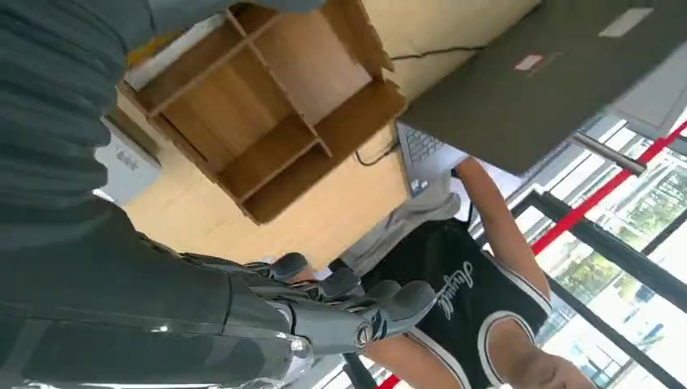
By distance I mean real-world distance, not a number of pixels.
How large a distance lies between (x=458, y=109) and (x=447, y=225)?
707 millimetres

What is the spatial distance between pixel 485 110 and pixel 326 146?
246 millimetres

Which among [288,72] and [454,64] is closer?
[288,72]

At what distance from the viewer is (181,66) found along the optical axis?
287 mm

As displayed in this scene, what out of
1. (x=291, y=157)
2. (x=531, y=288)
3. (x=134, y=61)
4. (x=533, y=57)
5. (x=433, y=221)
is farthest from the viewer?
(x=433, y=221)

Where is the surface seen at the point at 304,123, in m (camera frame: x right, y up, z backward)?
(-0.039, 0.071, -0.339)

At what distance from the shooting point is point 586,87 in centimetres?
40.1

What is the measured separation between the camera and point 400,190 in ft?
2.381

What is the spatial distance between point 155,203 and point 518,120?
44.4 centimetres

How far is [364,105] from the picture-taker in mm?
369

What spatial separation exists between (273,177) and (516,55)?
41.1cm

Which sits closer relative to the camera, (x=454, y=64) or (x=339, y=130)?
(x=339, y=130)

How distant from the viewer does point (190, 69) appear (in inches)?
11.04

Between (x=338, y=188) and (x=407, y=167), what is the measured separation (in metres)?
0.152

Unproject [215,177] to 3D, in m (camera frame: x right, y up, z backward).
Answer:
(-0.123, 0.019, -0.335)

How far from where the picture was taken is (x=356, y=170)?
59.3 cm

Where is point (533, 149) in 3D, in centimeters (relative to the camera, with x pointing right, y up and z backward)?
(20.3, 5.1, -37.5)

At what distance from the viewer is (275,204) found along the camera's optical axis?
34.2 centimetres

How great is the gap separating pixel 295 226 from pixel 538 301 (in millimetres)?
631

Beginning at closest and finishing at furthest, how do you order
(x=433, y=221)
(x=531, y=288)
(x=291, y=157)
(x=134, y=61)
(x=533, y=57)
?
(x=134, y=61)
(x=291, y=157)
(x=533, y=57)
(x=531, y=288)
(x=433, y=221)

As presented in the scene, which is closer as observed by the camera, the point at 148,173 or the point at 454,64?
the point at 148,173

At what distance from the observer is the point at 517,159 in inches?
14.79

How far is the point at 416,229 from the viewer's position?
1.118 m
